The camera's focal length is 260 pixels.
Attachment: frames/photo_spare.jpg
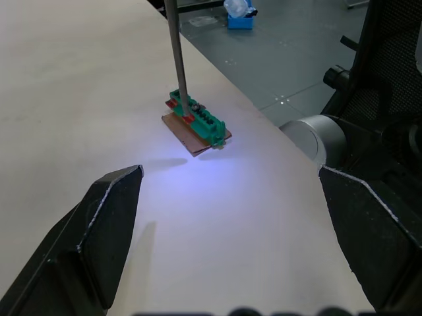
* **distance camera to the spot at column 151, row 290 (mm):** 100
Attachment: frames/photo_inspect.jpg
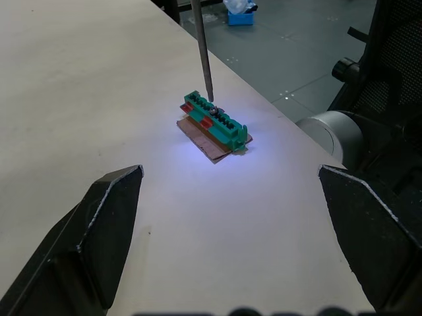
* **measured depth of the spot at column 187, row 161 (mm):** 149
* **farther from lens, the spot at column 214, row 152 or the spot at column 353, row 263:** spot at column 214, row 152
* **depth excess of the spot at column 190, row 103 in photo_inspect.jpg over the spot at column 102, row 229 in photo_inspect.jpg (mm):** 101
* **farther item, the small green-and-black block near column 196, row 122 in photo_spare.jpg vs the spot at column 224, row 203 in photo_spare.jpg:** small green-and-black block near column 196, row 122 in photo_spare.jpg
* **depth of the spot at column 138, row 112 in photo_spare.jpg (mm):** 182
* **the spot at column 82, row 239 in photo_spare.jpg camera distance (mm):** 60
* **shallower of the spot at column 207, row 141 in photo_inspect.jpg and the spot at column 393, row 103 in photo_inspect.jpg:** spot at column 207, row 141 in photo_inspect.jpg
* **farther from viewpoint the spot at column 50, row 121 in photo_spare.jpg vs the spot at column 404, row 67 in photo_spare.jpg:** spot at column 404, row 67 in photo_spare.jpg
